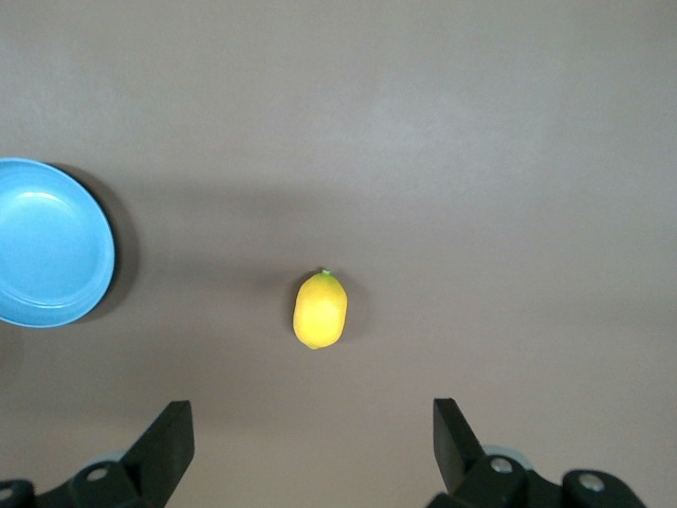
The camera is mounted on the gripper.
Question: Straight-line distance, the lemon at x=321, y=309 to the blue plate at x=57, y=249, in inches? A rough figure will do. Answer in JSON.
Answer: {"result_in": 13}

Question: check: width of the lemon at x=321, y=309 < 4.4 inches? Answer in JSON.
Answer: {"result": true}

Question: Give me the range from the camera to the blue plate at x=57, y=249. Use inches. A rough figure will do. Answer in JSON.
Answer: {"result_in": 19}

Question: If you measured the lemon at x=321, y=309 with a tape, what would you get along its longest side, in inches? A rough figure will do. Answer in JSON.
Answer: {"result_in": 4}

